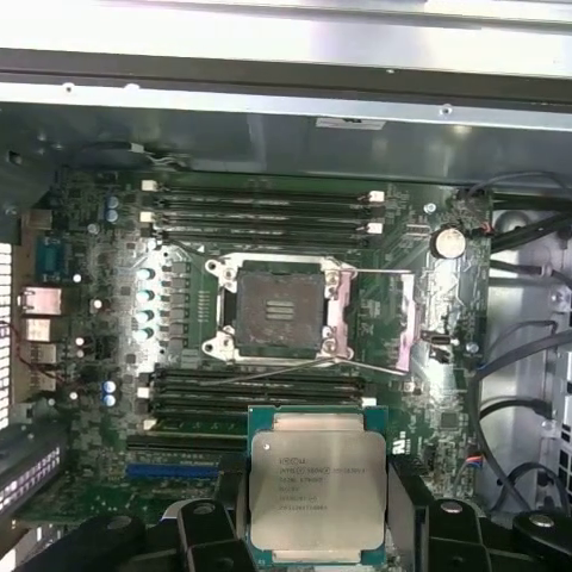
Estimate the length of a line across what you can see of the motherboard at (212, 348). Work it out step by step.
True size ≈ 30.4 cm
Edges: (27, 346), (479, 351)
Size in pixels = √((479 − 27)² + (351 − 346)²) = 452 px
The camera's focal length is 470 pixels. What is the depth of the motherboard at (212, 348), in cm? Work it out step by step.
Depth = focal length × true size ÷ size in pixels = 470 × 30.4 ÷ 452 = 31.6 cm
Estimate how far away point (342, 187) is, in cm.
32.1
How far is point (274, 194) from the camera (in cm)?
32.1
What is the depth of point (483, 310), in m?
0.33
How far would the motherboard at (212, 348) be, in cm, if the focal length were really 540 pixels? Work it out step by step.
Depth = focal length × true size ÷ size in pixels = 540 × 30.4 ÷ 452 = 36.3 cm
